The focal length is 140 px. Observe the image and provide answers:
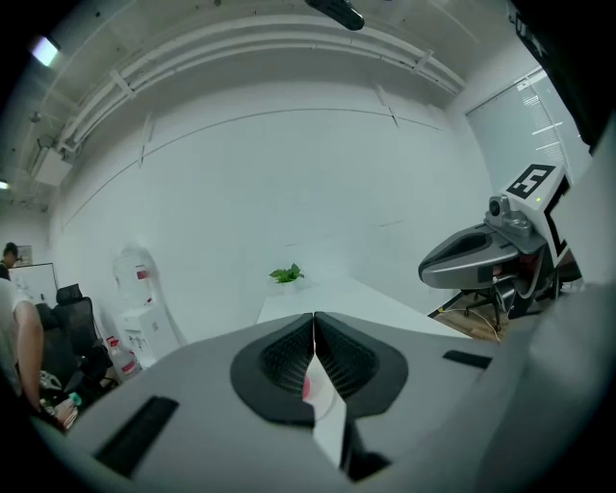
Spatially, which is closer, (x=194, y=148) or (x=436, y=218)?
(x=194, y=148)

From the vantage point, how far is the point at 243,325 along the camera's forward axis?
91.4 cm

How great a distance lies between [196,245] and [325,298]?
0.923 metres

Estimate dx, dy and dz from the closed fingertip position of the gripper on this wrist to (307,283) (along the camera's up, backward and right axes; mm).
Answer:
(-212, -879, -18)

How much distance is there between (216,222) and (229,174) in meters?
0.352

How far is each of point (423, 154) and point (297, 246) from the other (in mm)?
1615

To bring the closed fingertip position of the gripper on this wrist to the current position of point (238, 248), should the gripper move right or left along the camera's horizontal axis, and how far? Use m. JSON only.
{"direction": "left", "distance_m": 0.480}

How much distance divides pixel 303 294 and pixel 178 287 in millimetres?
926

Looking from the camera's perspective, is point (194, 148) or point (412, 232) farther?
point (412, 232)

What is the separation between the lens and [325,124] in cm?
98.7

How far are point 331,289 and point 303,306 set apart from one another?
0.225 metres

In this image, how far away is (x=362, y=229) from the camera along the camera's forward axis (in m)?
1.040

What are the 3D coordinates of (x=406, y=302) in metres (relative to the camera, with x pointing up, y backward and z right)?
(-0.517, -1.115, 0.877)

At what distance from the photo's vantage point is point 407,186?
1.108 metres

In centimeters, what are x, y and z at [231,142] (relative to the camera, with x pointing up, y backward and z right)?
(77.0, -88.1, -58.1)

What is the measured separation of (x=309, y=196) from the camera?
978 mm

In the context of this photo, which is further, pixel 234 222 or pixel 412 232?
pixel 412 232

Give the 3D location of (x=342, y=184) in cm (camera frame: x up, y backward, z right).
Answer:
(45.2, -101.3, 24.4)

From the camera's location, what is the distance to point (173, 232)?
825mm

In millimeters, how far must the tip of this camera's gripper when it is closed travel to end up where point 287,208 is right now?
915

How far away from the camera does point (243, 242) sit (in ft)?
3.008

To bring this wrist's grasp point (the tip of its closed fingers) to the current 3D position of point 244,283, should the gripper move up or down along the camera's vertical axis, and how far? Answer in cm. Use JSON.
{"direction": "down", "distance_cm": 20.5}

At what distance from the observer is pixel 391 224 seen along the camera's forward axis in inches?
42.48

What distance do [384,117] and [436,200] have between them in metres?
0.992

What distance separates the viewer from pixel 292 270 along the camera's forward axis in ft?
3.109
